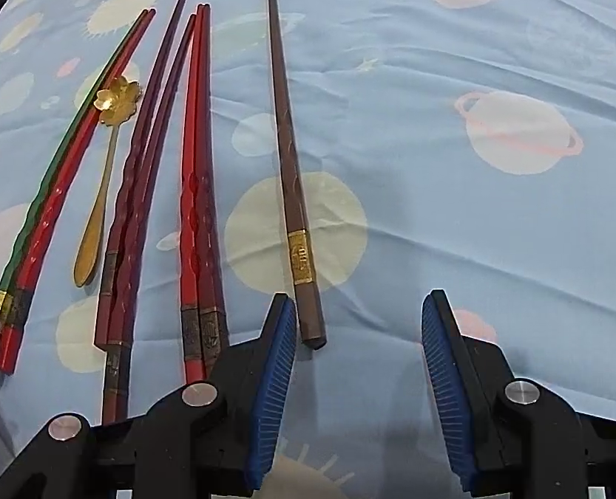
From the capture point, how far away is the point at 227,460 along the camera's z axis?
6.7 centimetres

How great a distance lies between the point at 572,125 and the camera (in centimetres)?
15.7

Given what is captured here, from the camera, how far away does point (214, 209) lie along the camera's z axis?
0.585ft

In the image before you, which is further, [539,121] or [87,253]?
[87,253]

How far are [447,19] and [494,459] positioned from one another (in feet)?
0.67

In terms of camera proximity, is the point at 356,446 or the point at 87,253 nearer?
the point at 356,446

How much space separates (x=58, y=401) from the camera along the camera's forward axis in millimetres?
156

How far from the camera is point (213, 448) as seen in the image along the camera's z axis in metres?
0.07

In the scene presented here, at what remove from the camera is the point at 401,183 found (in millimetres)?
164

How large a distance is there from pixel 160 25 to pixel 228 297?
7.83 inches

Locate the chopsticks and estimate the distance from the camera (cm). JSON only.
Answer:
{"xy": [197, 171], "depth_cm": 18.5}

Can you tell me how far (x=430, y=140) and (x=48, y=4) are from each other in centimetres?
39.5

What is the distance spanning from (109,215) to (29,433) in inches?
4.06

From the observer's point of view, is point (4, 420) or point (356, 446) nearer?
point (356, 446)

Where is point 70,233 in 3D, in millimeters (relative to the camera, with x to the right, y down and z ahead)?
(-111, -4, 193)

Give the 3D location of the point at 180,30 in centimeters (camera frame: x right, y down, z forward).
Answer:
(-8.2, -13.1, 25.0)

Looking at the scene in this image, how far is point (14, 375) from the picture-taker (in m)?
0.17

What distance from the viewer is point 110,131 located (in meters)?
0.22
